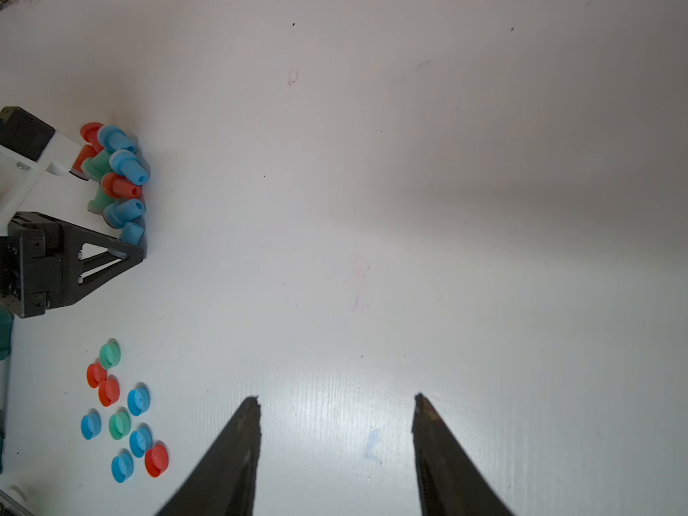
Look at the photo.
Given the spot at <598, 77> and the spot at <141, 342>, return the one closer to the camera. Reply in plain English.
The spot at <598, 77> is nearer the lens.
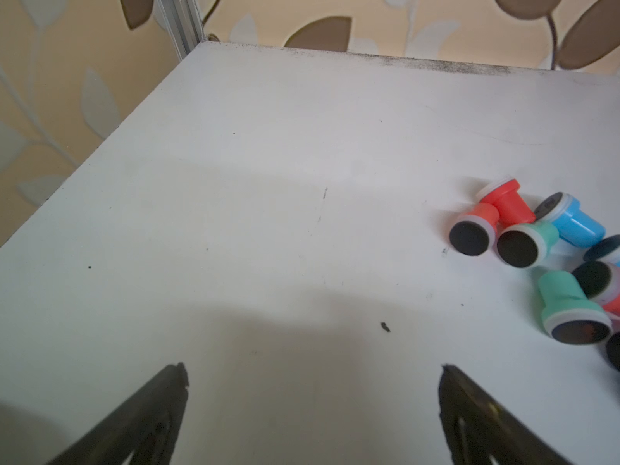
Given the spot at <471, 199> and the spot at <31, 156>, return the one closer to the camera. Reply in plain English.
The spot at <471, 199> is nearer the lens.
